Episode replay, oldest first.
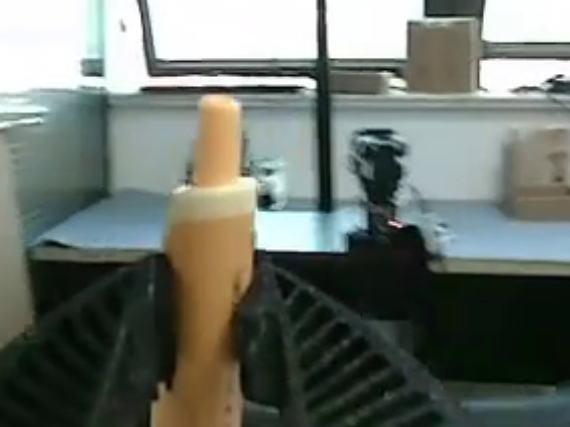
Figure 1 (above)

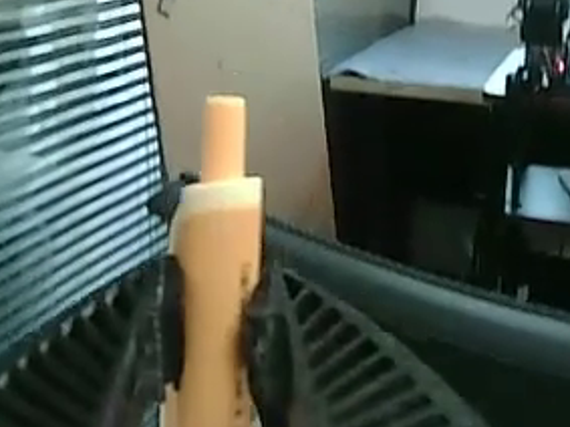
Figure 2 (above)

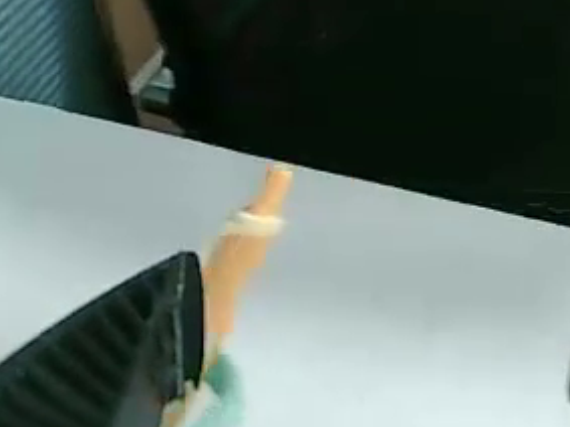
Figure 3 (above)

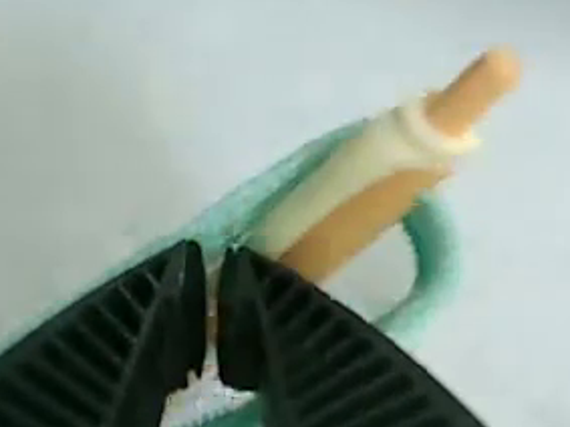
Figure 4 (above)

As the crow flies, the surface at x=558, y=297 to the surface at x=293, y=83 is 0.12 m.
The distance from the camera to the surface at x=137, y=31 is 0.35 m.
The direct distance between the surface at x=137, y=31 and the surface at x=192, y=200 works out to 0.07 m.
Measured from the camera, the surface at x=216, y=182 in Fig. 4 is 0.34 m away.
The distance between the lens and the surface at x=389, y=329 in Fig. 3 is 0.45 m.
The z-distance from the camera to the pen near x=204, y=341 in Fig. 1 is 0.13 m.
